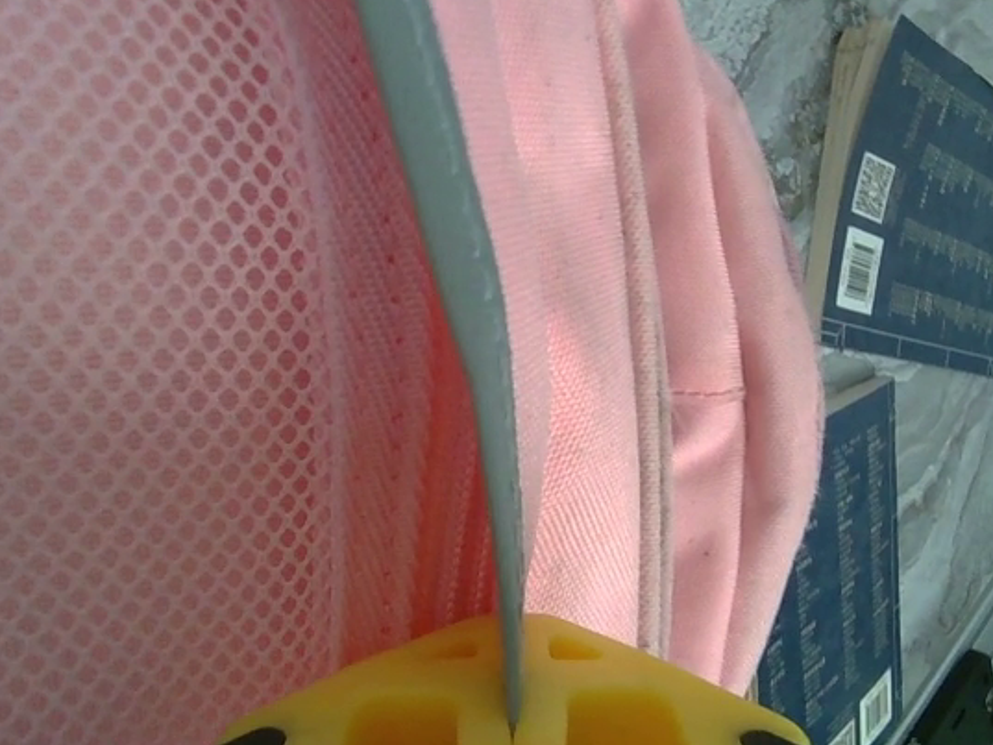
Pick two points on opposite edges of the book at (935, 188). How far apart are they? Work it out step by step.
Real size: about 13.1 cm
Endpoints: (904, 356), (959, 60)
Size in the image = sqrt((959 - 904)^2 + (356 - 60)^2) = 301 px
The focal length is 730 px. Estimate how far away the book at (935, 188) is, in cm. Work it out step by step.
Depth = focal length * real size / size in the image = 730 * 13.1 / 301 = 31.8 cm
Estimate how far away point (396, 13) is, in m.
0.065
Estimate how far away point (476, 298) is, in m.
0.068
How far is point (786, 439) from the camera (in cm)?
15.1
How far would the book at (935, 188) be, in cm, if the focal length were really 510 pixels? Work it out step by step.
Depth = focal length * real size / size in the image = 510 * 13.1 / 301 = 22.2 cm
